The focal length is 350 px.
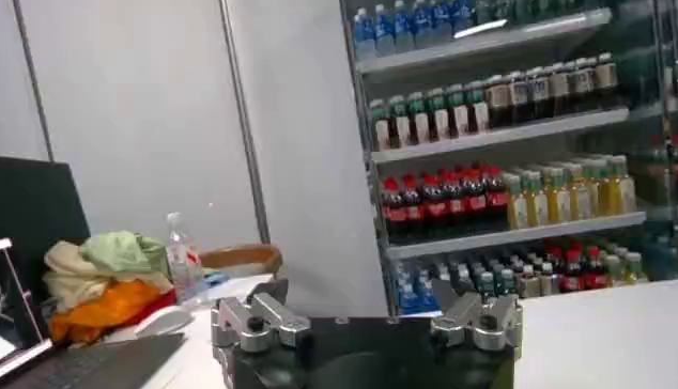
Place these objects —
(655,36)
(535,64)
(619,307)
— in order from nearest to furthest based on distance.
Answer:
(619,307) → (655,36) → (535,64)

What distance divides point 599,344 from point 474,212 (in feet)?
2.96

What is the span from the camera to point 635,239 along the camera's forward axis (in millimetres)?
1282

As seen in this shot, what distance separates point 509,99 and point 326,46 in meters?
0.98

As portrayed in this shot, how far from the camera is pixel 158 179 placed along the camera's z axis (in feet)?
6.58

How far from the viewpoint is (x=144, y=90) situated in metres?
1.97

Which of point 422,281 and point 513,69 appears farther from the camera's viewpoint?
point 513,69

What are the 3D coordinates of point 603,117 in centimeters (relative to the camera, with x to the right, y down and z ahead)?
(91.6, -26.9, 121.2)

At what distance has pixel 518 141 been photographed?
1580 mm

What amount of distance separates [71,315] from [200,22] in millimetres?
1686

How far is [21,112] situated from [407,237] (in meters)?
2.33

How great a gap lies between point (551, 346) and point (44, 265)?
97.4 centimetres

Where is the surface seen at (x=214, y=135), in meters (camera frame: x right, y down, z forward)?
(-0.687, -0.327, 1.946)

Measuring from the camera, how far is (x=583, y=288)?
4.064 ft

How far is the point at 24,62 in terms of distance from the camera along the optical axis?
2.04m

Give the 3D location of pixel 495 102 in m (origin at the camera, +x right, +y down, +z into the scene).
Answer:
(0.565, -0.334, 1.271)

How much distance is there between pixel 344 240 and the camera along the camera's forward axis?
189.1 cm

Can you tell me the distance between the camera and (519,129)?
1.23 metres

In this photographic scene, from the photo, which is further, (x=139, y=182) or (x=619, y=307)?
(x=139, y=182)

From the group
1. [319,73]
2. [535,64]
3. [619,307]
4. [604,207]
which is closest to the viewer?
[619,307]

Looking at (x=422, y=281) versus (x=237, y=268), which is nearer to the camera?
(x=422, y=281)

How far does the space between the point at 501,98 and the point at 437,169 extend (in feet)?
1.39

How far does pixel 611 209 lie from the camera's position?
48.76 inches
